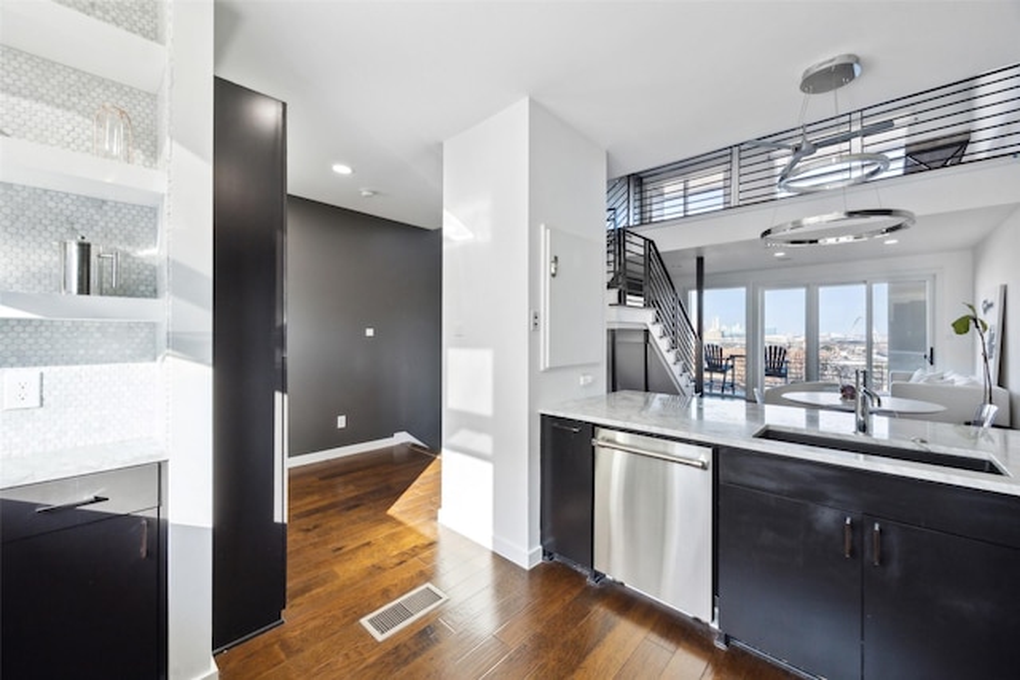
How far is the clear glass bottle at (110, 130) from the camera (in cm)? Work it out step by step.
Edges: (112, 105), (112, 159)
True span ≈ 20.9 cm
Apparent span = 159 − 105 = 54 px
Focal length ≈ 420 px
Depth = focal length × true span / apparent span = 420 × 20.9 / 54 = 162.6 cm
